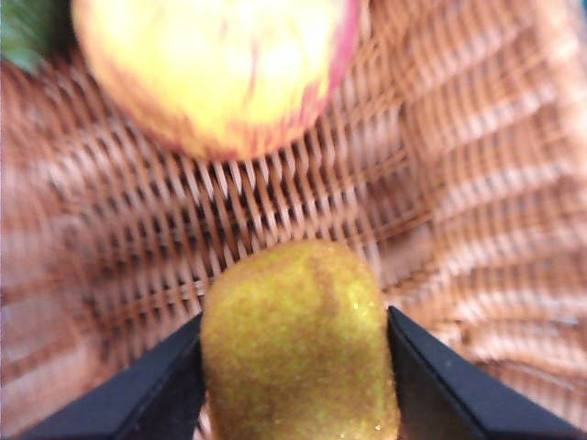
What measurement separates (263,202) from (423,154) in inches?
2.55

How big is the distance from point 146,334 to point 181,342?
0.235 ft

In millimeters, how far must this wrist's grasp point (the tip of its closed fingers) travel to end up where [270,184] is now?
64

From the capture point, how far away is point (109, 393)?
0.08 m

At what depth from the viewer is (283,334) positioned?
9.4 centimetres

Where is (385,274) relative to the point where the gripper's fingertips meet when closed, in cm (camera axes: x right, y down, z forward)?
(3.4, -0.7, 4.8)

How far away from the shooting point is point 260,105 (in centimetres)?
10.9

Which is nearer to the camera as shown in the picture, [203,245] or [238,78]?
[238,78]

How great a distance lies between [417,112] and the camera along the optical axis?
0.16m

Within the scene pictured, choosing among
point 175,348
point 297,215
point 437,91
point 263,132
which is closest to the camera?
point 175,348

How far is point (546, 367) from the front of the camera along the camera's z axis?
138 millimetres

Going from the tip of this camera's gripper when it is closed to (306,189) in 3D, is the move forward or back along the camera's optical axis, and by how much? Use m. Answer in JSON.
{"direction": "forward", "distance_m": 0.046}

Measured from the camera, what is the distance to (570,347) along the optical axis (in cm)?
12.9

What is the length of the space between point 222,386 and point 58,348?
80mm

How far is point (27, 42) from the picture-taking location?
128 mm

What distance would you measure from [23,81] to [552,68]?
0.18 metres

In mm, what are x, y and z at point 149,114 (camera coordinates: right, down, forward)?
(-41, -29, 114)

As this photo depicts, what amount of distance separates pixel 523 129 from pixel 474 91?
0.02m

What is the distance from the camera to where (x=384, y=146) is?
17.1 cm

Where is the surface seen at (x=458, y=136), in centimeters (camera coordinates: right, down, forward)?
(5.4, -2.9, 14.4)

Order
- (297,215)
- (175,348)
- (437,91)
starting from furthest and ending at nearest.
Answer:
(297,215)
(437,91)
(175,348)

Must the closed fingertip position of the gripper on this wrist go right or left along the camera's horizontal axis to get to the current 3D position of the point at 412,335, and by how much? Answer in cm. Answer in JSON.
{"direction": "right", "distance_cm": 2.6}

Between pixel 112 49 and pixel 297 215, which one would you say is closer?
pixel 112 49

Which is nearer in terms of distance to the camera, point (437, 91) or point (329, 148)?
point (437, 91)

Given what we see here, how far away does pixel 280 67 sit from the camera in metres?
0.10

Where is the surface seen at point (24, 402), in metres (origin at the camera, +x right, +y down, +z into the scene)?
(-0.084, 0.055, 0.126)

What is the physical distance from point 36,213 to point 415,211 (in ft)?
0.46
